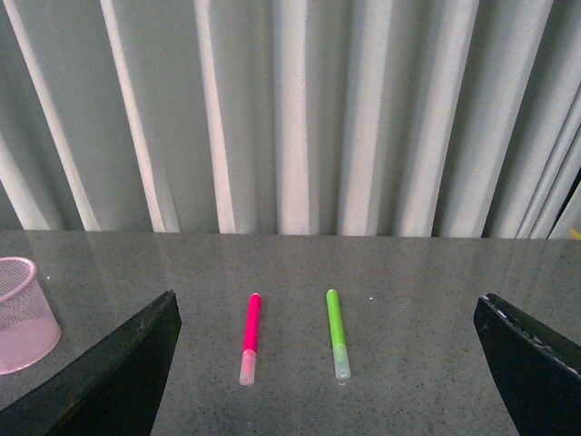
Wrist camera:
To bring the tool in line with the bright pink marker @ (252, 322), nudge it left.
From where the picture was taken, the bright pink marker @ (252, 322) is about 45.4 centimeters away.
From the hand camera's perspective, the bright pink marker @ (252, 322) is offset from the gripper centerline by 26.6 centimeters down.
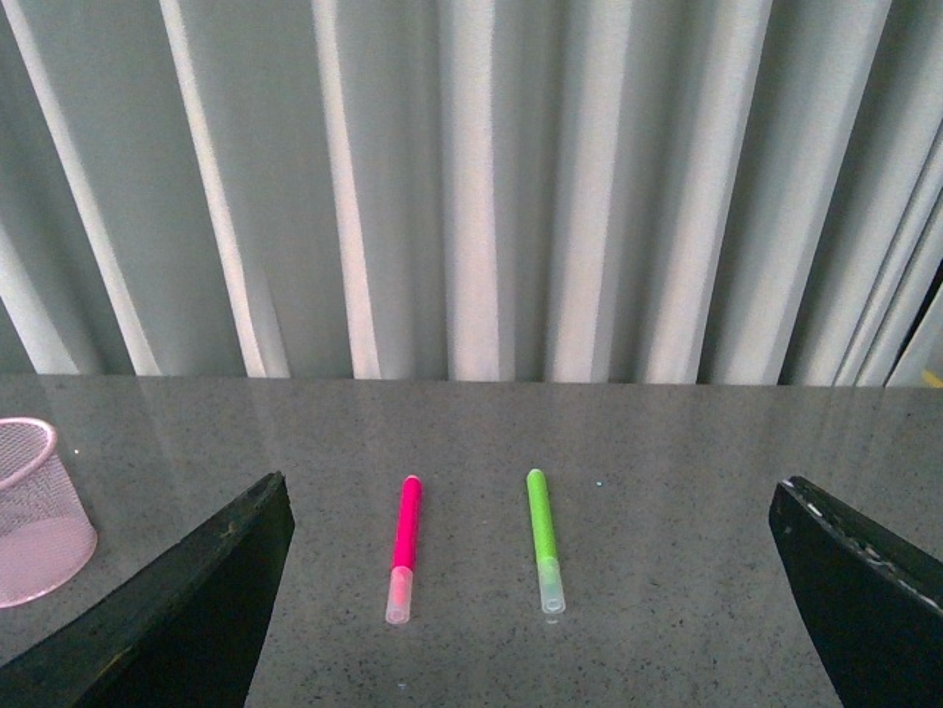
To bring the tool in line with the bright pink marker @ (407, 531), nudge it left.
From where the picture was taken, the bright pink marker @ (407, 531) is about 44.6 centimeters away.
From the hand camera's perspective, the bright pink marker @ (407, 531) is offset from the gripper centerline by 26.6 centimeters down.
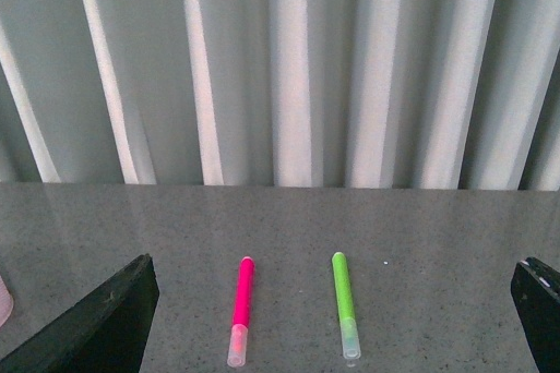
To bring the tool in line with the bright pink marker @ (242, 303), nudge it left.
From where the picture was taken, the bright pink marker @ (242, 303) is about 44.1 centimeters away.
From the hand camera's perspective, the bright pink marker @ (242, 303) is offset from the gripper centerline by 26.7 centimeters down.
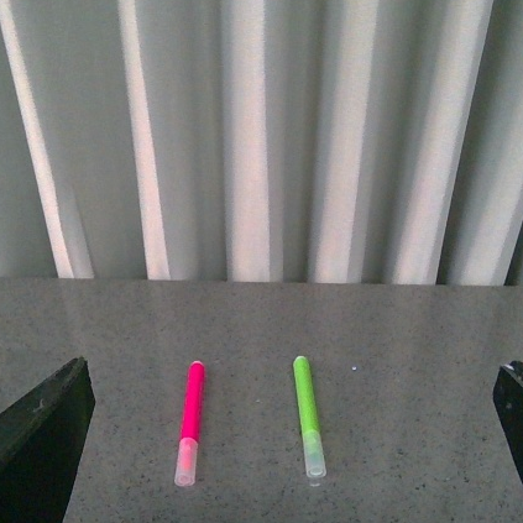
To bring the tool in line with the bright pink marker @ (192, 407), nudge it left.
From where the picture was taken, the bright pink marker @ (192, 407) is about 44.6 centimeters away.
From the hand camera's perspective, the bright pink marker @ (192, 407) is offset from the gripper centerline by 26.6 centimeters down.
